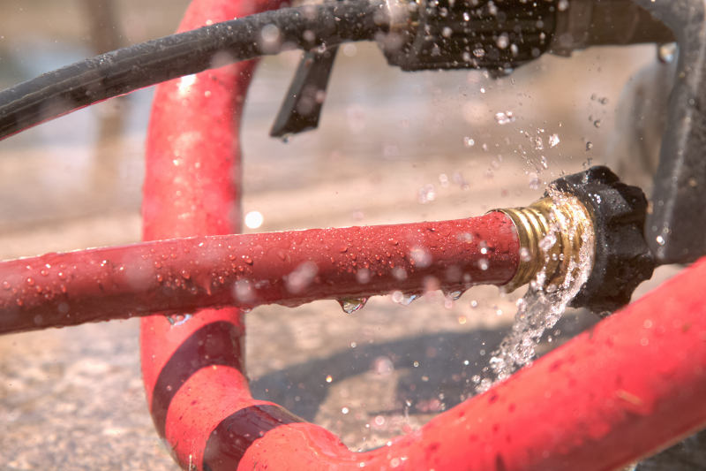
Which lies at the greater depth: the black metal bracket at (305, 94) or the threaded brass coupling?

the black metal bracket

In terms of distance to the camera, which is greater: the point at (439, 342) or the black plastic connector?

the point at (439, 342)

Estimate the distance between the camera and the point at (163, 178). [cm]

26.9 centimeters

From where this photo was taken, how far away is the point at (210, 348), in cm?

24.1 centimeters

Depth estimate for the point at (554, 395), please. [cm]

15.3 centimeters

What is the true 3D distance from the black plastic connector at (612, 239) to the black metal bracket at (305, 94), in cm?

11.9 centimeters

